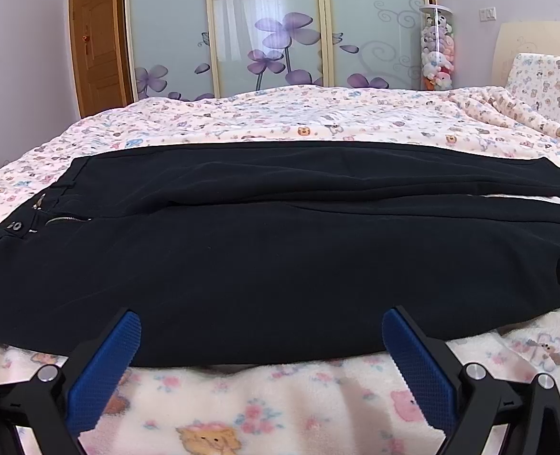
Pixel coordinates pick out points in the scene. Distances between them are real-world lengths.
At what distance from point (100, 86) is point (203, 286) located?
3309 millimetres

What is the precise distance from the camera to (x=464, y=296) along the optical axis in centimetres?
16.6

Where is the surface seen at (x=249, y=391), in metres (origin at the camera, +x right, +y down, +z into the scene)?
(-0.014, 0.077, 0.122)

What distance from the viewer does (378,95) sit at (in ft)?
3.34

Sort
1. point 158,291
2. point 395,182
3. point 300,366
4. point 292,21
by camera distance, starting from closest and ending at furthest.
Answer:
point 300,366 < point 158,291 < point 395,182 < point 292,21

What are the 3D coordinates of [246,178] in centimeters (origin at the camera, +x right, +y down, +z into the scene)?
(-3.5, -5.1, 30.1)

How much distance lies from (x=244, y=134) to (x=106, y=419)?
53.3cm

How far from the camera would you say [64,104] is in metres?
2.35

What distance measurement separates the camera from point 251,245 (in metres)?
0.22

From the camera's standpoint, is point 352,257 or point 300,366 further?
point 352,257

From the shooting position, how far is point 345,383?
0.12 m

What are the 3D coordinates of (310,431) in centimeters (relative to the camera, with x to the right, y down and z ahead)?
(1.4, 8.7, 10.3)

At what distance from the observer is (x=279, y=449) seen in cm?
9.6

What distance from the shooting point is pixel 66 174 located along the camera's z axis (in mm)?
416

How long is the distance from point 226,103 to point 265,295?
43.87 inches

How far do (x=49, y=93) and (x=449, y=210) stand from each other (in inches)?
133.57

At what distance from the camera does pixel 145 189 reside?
0.31 m

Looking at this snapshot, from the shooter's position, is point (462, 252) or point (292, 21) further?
point (292, 21)

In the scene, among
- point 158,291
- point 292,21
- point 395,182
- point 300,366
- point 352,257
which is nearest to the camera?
point 300,366

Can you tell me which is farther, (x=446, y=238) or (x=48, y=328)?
(x=446, y=238)

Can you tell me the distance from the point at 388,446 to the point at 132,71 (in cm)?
263.0

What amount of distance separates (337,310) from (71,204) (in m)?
0.34

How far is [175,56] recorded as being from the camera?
1.90m
